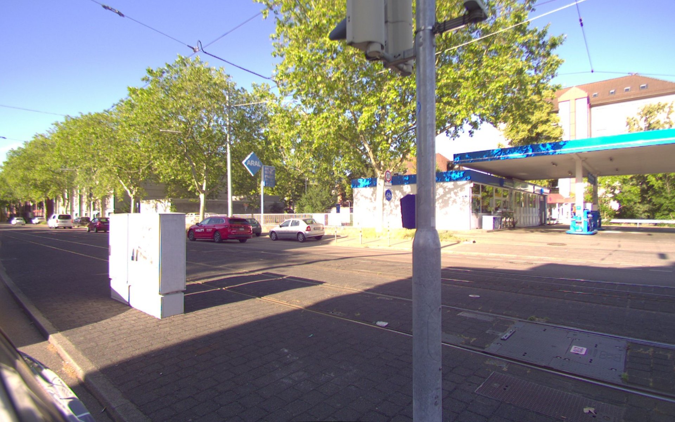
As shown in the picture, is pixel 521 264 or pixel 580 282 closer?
pixel 580 282

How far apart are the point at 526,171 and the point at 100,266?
28133mm

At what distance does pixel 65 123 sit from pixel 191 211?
75.5ft

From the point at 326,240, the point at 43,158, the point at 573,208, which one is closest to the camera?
the point at 326,240

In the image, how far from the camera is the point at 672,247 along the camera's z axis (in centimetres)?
1410

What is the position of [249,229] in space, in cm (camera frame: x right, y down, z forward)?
(-439, 101, 1856)

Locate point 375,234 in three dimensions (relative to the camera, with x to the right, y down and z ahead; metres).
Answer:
(2.61, 1.43, 21.33)

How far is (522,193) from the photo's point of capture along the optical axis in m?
32.7

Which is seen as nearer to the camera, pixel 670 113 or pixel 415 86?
pixel 415 86

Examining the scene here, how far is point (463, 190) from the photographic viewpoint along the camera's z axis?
22994 mm

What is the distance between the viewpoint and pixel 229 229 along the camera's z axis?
1832cm

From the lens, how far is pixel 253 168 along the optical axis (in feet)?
101

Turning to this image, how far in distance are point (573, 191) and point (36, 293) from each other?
192ft

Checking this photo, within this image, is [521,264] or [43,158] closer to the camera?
[521,264]

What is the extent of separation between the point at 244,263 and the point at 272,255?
6.48 feet

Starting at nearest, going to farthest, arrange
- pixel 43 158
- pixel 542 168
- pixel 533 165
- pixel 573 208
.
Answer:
1. pixel 533 165
2. pixel 542 168
3. pixel 573 208
4. pixel 43 158

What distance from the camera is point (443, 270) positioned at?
28.5 ft

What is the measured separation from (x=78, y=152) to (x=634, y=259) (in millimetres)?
49185

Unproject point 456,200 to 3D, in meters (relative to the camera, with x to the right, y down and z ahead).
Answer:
(8.25, -0.56, 23.31)

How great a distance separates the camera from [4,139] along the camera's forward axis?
63.4 feet

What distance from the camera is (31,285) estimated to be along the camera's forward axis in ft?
23.8

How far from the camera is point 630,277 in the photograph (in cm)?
761

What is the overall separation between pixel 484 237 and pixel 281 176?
45948 millimetres
